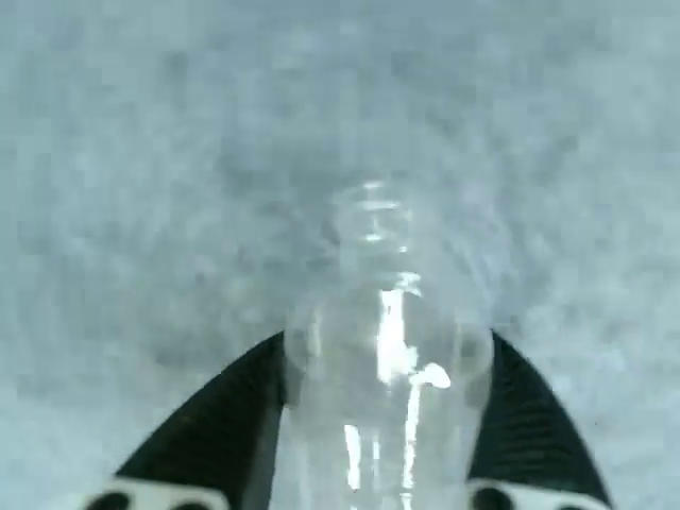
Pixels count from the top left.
- pixel column 560, row 334 distance from viewpoint: 114 mm
- direct distance pixel column 560, row 334–pixel column 303, row 174: 71 mm
- depth reading for pixel column 261, row 455: 88 mm
